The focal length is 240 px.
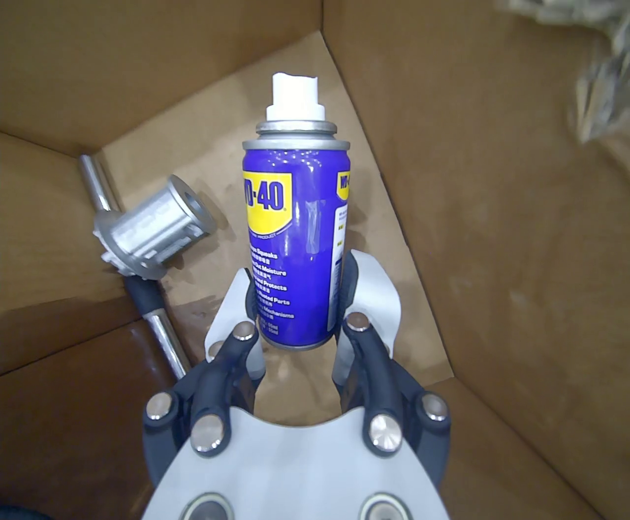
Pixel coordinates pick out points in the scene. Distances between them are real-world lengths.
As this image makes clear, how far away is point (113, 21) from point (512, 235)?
8.00 inches

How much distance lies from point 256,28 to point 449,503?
0.29m

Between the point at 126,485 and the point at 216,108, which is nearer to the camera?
the point at 126,485

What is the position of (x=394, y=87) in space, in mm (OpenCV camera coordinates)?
(42, -84, 109)

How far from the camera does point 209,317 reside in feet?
0.65

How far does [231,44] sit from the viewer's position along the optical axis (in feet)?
0.48

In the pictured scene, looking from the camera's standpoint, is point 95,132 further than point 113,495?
Yes

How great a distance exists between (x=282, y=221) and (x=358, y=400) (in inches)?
2.47

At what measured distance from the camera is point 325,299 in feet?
0.34

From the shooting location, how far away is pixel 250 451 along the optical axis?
54mm

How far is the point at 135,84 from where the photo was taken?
147 millimetres

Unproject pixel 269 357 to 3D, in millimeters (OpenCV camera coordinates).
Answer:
(-32, 78, 197)

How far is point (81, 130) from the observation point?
160mm

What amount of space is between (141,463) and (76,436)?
0.05m

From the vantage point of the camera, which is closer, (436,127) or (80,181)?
(436,127)

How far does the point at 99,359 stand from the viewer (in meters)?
0.15

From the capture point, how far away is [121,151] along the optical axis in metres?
0.19
